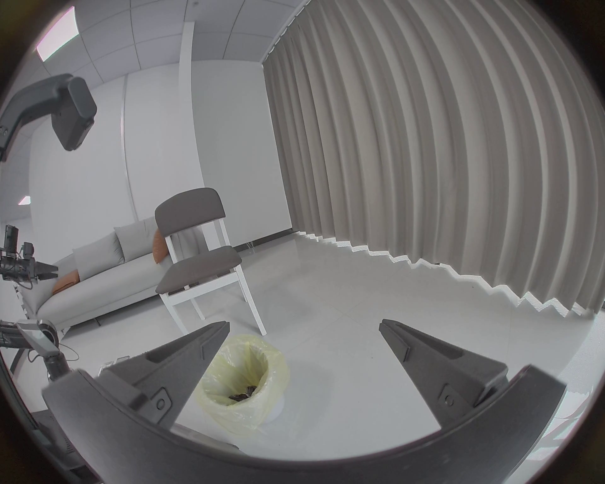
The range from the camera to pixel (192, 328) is seventy-four centimetres.
